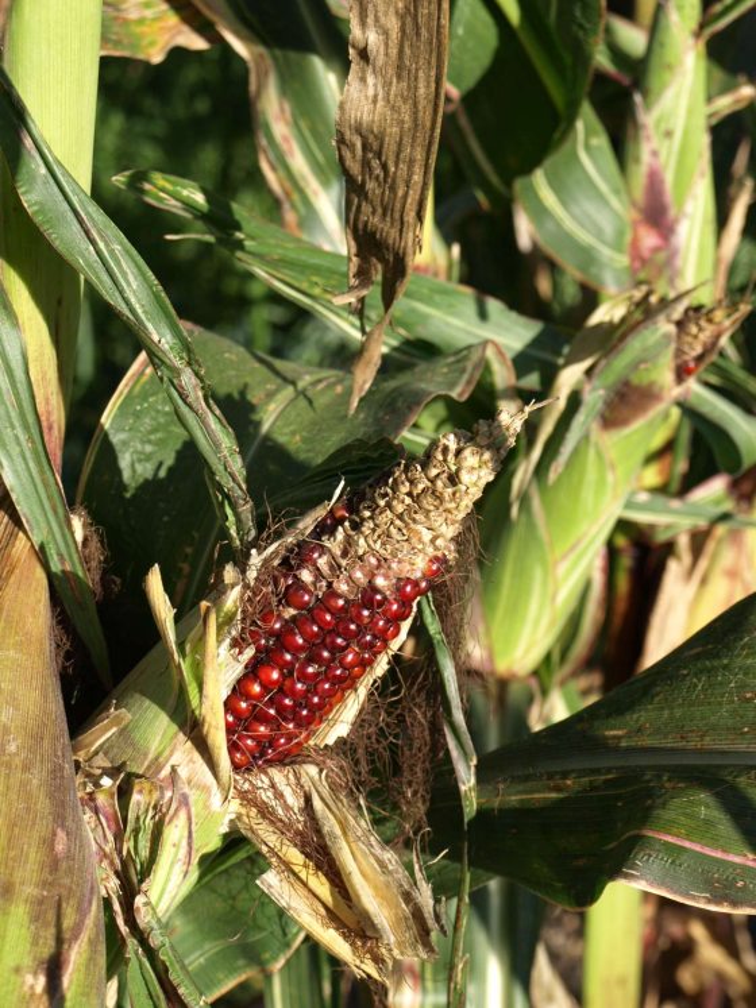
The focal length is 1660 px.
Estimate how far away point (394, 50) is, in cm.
46.8
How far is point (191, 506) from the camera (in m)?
0.607
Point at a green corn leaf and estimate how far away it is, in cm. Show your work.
Pixel: (326, 277)
Endpoints: (115, 180), (556, 366)
Apparent span = √((556 - 115)² + (366 - 180)²) = 479 px
Actual span ≈ 20.0 cm
Distance from the camera = focal length · actual span / apparent span = 1660 · 20.0 / 479 = 69.3 cm
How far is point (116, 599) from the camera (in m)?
0.586
